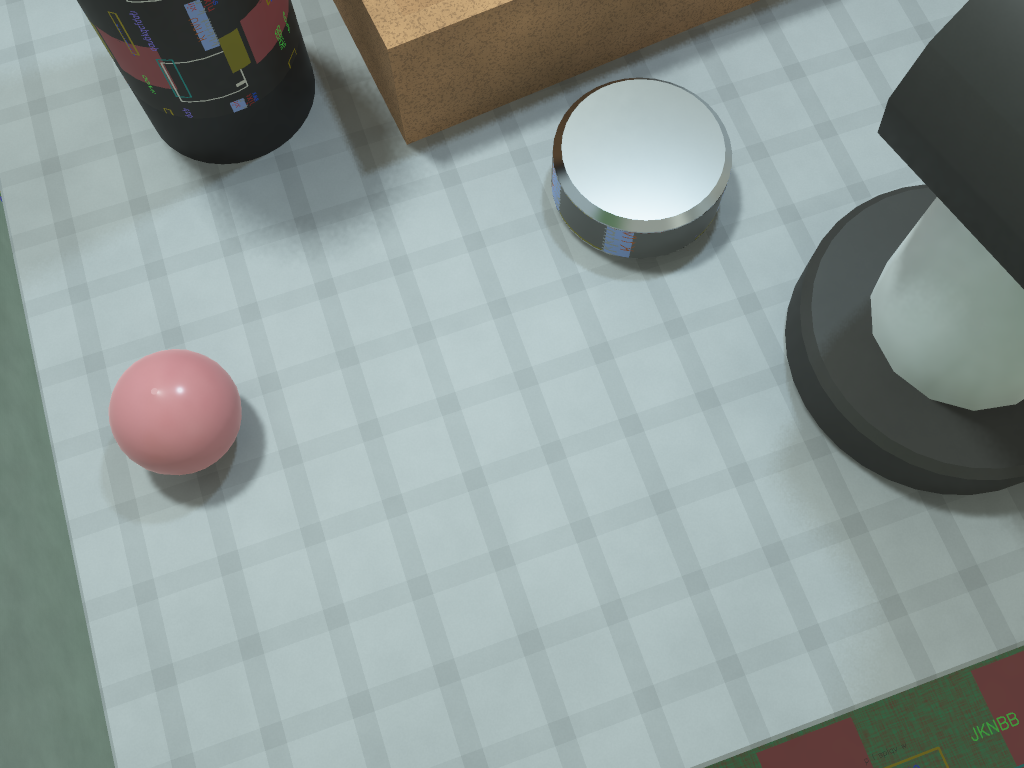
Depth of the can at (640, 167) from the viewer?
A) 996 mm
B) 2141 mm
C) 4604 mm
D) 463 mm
D) 463 mm
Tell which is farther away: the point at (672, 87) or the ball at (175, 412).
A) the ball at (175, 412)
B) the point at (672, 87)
B) the point at (672, 87)
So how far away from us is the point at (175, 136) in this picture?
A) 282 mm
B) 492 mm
B) 492 mm
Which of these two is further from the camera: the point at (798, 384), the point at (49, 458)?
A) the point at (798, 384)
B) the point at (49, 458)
B) the point at (49, 458)
